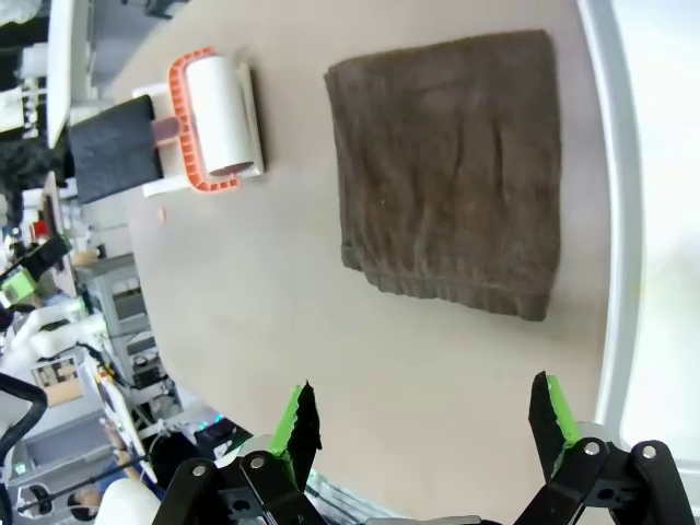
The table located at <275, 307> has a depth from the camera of 0.400 metres.
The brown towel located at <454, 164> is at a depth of 0.222 metres.
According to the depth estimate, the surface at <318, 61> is 0.279 metres from the camera.
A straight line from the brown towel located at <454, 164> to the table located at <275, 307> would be 0.243 metres long.
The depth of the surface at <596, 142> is 0.169 metres.
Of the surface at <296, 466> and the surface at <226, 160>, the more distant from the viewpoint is the surface at <226, 160>.
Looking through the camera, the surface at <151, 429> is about 1.860 metres away.
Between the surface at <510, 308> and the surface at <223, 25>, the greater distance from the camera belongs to the surface at <223, 25>.
